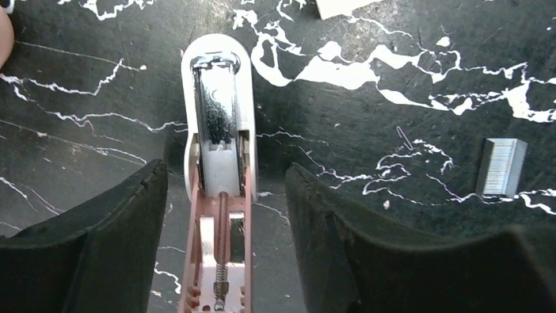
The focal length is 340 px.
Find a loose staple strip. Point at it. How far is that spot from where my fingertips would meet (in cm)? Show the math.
Where the fingertips would meet: at (225, 167), depth ≈ 14.9 cm
Loose staple strip: at (500, 166), depth ≈ 14.3 cm
Ahead = object depth - fingertip depth = 14.3 - 14.9 = -0.6 cm
Right of the fingertips ≈ 11.7 cm
Down from the fingertips ≈ 0.0 cm
Distance = sqrt(ahead^2 + right^2 + down^2) = sqrt((-0.6)^2 + 11.7^2 + 0.0^2) = 11.7 cm
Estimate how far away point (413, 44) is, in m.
0.133
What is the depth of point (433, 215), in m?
0.153
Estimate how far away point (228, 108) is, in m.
0.133
